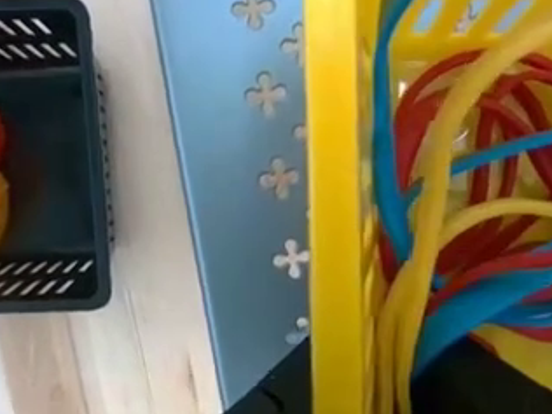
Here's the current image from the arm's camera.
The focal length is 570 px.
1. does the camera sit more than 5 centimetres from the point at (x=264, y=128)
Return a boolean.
true
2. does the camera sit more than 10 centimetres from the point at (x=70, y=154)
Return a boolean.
true
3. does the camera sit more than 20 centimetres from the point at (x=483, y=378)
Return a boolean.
false
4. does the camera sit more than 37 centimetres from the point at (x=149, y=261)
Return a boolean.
false
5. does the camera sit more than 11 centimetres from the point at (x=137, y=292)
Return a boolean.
true
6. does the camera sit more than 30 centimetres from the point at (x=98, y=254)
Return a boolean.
false
